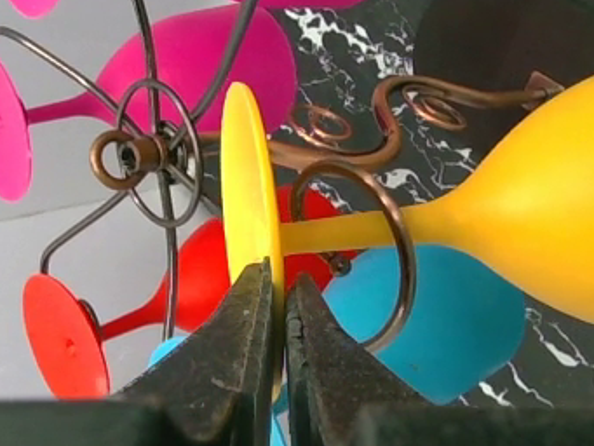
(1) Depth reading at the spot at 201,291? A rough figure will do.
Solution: 35 cm
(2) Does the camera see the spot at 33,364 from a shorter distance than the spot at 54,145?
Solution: Yes
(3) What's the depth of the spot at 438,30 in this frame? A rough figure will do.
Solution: 50 cm
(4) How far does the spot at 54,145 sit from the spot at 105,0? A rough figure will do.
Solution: 16 cm
